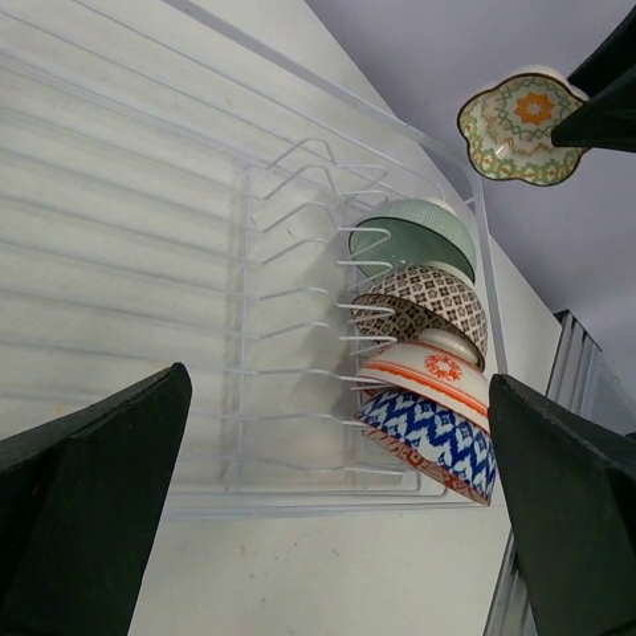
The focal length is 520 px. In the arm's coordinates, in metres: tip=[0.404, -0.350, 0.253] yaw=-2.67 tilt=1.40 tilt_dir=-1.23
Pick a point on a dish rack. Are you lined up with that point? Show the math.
Dish rack: pixel (150, 206)
Where the gripper would land, going straight down: (114, 486)
Error right in the image ≈ -0.021 m (as if seen from straight overhead; perspective puts the point's pixel right of the landing spot)
Error up in the image ≈ 0.201 m
Image right, in the arm's axes = (cos(yaw), sin(yaw)) = (cos(-2.67), sin(-2.67)) = (-0.891, -0.454)
Image up, in the arm's axes = (-sin(yaw), cos(yaw)) = (0.454, -0.891)
Move = error right × image right + error up × image up = -0.021 × (-0.891, -0.454) + 0.201 × (0.454, -0.891) = (0.110, -0.170) m
New position = tip + move = (0.404, -0.350) + (0.110, -0.170) = (0.514, -0.520) m
Distance to move = √(0.110² + (-0.170)²) = 0.202 m
Lined up (within 0.02 m)? 0.202 ≥ 0.02, so no
